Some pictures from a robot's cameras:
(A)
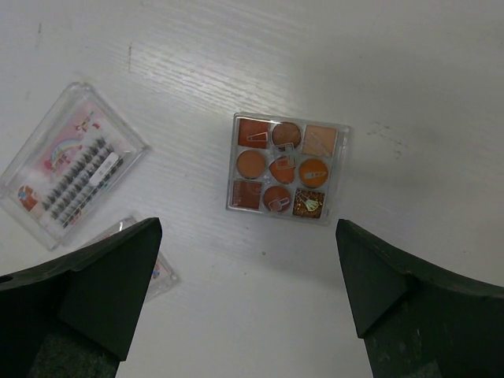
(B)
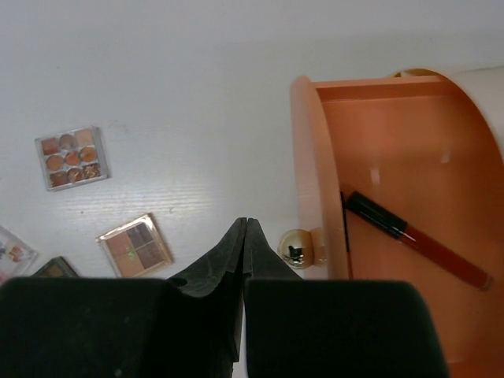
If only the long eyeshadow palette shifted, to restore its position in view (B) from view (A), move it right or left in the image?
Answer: Left.
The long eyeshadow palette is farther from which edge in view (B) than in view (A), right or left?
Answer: Right.
